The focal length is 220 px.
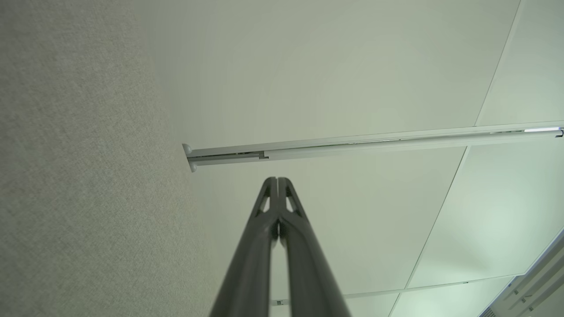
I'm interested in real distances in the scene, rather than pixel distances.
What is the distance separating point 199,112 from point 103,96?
1.711 ft

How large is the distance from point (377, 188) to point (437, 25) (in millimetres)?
566

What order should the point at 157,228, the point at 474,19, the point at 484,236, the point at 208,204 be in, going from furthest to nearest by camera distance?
the point at 484,236
the point at 208,204
the point at 474,19
the point at 157,228

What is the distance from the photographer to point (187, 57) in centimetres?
61.2

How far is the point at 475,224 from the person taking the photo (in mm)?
984

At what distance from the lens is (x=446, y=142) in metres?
0.739

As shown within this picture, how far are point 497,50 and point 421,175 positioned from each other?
17.95 inches

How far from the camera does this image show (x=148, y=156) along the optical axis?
10.13 inches

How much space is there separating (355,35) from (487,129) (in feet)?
1.837

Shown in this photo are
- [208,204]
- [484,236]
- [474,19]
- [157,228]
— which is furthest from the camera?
[484,236]

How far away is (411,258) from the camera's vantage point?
3.503 feet

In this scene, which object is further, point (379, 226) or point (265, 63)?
point (379, 226)

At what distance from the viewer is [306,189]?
0.861 metres

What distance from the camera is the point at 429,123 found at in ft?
2.334

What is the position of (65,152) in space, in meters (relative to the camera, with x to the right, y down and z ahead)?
(-0.156, -0.012, 0.150)

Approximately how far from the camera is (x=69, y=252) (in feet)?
0.472

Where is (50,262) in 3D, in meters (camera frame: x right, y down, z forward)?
(-0.149, 0.060, 0.130)

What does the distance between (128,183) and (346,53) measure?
2.118ft

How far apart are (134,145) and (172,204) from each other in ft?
0.349

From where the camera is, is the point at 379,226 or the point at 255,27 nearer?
the point at 255,27

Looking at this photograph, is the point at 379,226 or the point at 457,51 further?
the point at 379,226

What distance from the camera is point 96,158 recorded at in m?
0.177

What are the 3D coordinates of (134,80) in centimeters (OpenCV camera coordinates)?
(-17.2, -10.3, 24.7)
